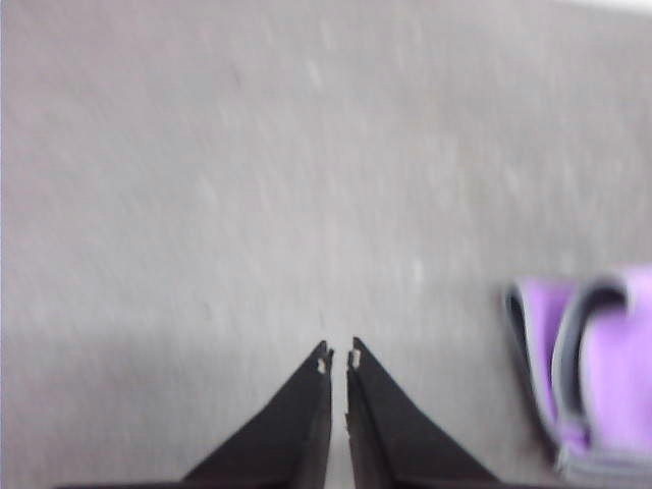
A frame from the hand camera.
Query: Give an estimate of the distance between the spot at 198,455 and the cloth at 596,377. In inches, please. Write can't see it for anything that's not in the picture.
Result: 9.8
Query: What's the distance from my viewpoint to the spot at 4,122? In inches, please.
Result: 14.5
Query: What's the distance from my viewpoint to the spot at 409,468? In inches, please.
Result: 2.8
